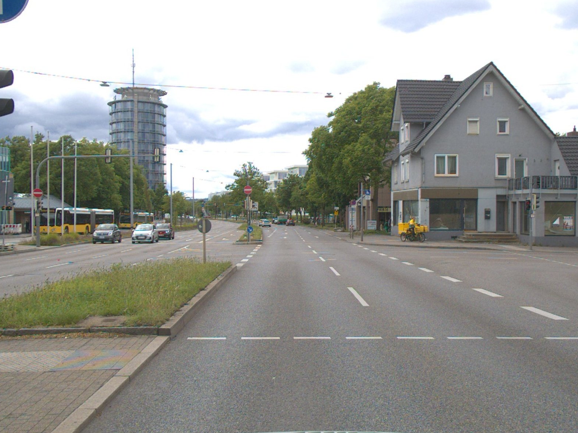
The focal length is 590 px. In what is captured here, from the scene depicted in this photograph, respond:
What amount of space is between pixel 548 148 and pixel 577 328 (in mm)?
36389

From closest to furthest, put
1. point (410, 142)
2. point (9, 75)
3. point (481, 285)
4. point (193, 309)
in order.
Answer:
point (9, 75)
point (193, 309)
point (481, 285)
point (410, 142)

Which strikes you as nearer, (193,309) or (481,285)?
(193,309)

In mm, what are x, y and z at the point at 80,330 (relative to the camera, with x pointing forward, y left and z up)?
(7753, 2695, -1400)

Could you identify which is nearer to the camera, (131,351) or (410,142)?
(131,351)

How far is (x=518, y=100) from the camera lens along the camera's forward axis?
41148 mm

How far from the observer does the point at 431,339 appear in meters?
7.88

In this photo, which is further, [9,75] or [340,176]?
[340,176]

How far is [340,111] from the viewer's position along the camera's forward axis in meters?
61.6

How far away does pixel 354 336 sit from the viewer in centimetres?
809

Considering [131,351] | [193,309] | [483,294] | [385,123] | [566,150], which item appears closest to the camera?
[131,351]

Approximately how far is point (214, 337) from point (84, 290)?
3034mm

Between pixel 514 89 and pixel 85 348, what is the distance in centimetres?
3980

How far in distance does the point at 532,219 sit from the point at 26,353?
36.4 m

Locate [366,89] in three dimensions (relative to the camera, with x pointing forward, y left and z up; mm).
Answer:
(62956, -8237, 12916)

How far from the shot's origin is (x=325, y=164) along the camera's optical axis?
2357 inches

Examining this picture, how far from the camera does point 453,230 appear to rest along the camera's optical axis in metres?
41.7

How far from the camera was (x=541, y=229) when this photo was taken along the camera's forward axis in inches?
1480

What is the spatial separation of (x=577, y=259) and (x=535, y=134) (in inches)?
624

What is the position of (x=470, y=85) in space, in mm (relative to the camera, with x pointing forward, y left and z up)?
(40935, -12637, 8678)

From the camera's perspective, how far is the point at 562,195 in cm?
3758

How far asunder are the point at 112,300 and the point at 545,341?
6395 millimetres

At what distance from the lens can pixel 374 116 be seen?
191 feet
